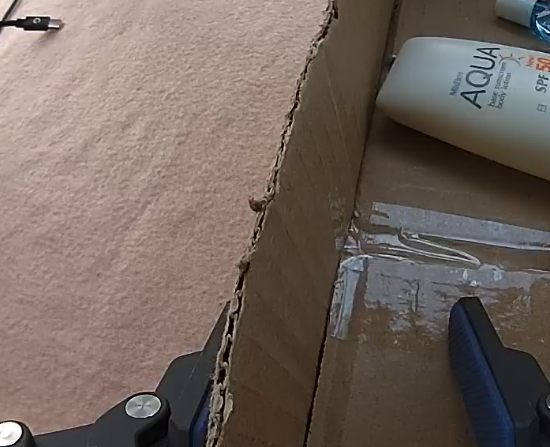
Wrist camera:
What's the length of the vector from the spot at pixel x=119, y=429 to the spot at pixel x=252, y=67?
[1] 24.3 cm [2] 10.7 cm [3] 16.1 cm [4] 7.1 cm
[3] 16.1 cm
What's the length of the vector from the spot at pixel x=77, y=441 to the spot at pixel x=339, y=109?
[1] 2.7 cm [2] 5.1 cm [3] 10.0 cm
[3] 10.0 cm
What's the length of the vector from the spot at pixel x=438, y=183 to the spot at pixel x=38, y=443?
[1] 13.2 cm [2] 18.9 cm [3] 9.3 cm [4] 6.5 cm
[1] 13.2 cm
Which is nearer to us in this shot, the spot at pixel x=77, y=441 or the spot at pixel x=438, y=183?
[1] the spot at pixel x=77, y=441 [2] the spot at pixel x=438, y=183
[1] the spot at pixel x=77, y=441
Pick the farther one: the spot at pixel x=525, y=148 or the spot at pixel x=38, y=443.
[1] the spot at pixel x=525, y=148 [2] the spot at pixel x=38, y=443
[1] the spot at pixel x=525, y=148
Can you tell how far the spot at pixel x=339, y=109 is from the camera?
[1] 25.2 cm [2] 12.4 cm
[2] 12.4 cm
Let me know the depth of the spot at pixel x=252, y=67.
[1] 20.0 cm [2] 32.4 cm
[1] 20.0 cm
